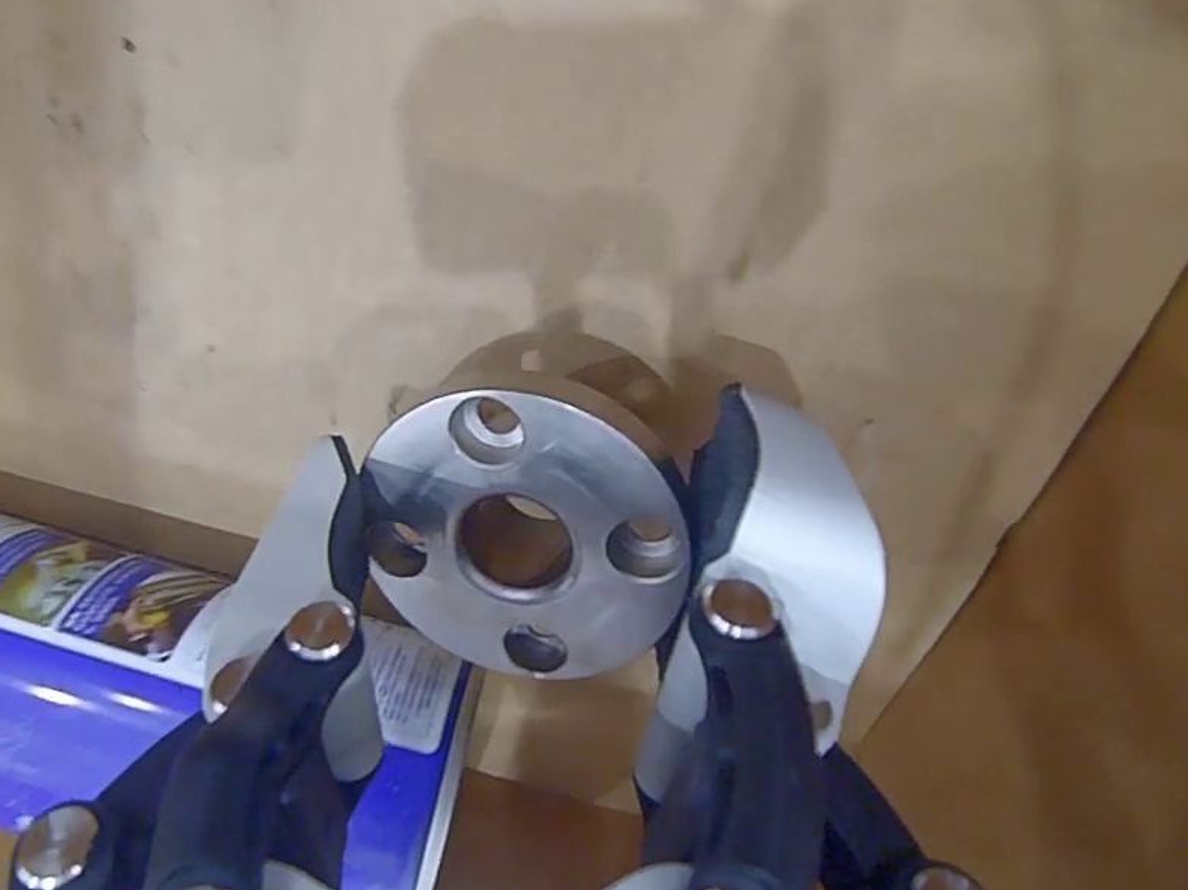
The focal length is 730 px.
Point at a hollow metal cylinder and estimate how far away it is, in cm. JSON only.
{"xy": [525, 526], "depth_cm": 13.1}
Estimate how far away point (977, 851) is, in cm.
12.8
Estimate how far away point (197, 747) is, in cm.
7.7
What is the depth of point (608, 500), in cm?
10.8
